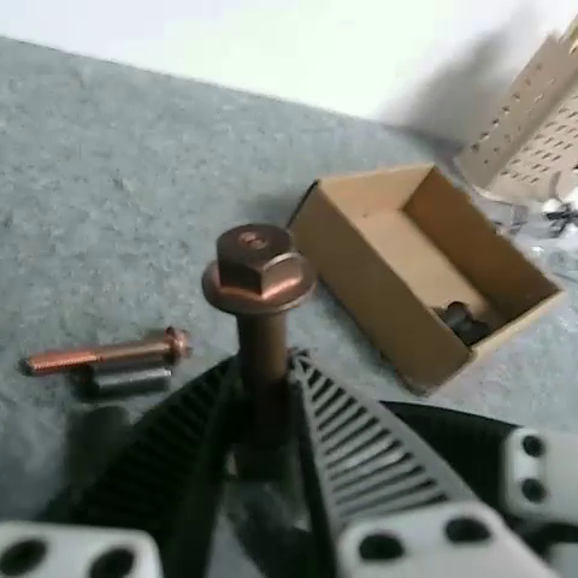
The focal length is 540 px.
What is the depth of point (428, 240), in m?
0.46
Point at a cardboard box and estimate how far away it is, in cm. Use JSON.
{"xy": [397, 241], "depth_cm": 44.3}
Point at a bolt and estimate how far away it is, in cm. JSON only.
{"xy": [259, 277], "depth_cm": 9.7}
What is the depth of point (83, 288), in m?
0.28
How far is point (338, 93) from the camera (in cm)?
55.7
